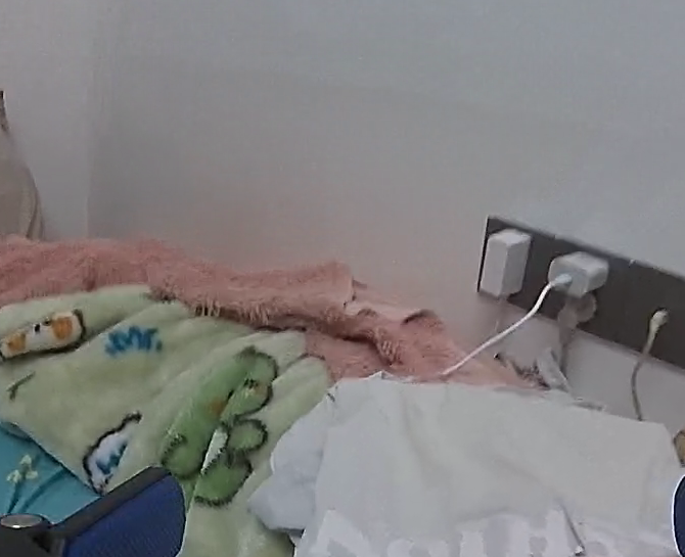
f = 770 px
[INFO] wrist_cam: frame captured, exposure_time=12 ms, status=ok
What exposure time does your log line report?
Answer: The log line reports an exposure time of 12 ms.
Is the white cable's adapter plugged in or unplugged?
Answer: Plugged in
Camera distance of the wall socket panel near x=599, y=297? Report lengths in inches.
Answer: 28.4
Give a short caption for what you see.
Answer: Soft blankets and white cloth beside wall sockets
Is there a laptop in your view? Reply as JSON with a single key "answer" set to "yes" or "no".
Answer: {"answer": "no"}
